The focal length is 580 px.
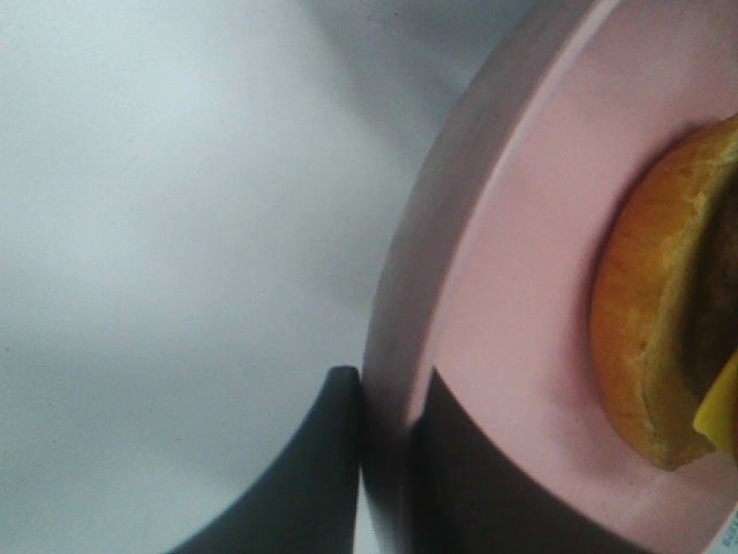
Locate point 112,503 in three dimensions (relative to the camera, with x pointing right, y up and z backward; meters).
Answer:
(-0.103, -0.099, -0.234)

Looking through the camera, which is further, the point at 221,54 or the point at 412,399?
the point at 221,54

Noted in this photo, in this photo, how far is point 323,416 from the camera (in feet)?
0.303

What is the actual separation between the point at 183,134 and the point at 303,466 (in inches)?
6.11

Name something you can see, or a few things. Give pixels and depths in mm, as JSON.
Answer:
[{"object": "burger", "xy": [646, 311], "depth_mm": 138}]

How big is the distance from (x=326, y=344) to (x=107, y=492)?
10.7 cm

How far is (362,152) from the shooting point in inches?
9.86

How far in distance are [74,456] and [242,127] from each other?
5.43 inches

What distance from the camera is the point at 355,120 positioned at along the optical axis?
0.798 feet

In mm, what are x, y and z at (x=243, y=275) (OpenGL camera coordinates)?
(-51, -8, -235)

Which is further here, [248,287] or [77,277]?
[248,287]

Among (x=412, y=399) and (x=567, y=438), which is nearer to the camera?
(x=412, y=399)

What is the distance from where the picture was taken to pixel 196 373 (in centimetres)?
23.7

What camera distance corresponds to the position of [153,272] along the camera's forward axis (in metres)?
0.212

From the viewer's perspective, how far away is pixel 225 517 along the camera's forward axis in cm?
6.3

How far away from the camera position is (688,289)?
13.8cm

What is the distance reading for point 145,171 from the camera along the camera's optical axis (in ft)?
0.654

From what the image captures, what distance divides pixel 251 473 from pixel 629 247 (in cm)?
20.3
